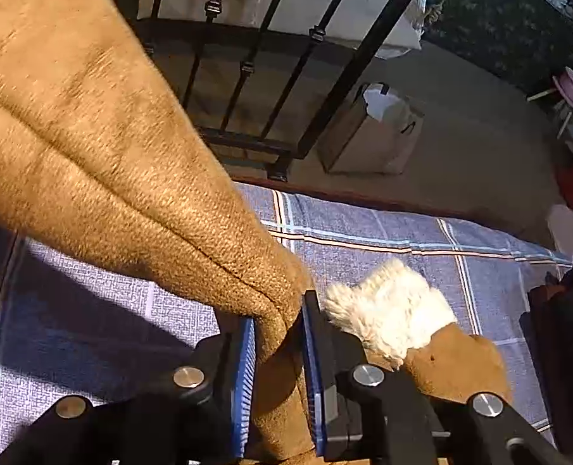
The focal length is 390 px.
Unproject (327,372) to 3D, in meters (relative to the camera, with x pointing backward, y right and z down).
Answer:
(-0.084, 0.009, 0.032)

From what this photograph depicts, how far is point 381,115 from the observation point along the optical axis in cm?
111.3

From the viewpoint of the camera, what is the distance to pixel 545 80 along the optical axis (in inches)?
93.92

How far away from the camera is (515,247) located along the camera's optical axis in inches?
25.22

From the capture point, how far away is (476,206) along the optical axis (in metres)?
1.507

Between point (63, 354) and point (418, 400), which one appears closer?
point (418, 400)

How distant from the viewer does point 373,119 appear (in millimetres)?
1065

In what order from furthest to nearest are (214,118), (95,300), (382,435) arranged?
(214,118)
(95,300)
(382,435)

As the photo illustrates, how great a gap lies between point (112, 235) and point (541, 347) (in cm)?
68.2

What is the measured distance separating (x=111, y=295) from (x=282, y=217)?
0.234 metres

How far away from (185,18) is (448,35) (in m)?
1.859

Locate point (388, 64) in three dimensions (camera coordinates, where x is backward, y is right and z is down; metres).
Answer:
(-1.800, 0.525, -0.849)

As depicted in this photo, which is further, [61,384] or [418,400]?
[61,384]

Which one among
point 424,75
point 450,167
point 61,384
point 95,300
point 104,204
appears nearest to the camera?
point 104,204

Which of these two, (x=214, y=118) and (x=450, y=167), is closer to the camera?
(x=214, y=118)

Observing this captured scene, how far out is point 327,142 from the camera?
4.037 ft

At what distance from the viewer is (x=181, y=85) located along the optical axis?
118.6cm

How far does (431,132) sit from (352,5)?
69.6cm

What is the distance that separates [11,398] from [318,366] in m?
0.351

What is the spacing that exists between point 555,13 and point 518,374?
107.46 inches

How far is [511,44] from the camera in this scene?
216.3 centimetres

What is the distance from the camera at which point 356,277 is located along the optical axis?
493 mm

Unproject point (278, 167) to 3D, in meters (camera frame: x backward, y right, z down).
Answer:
(-1.122, -0.022, -0.189)
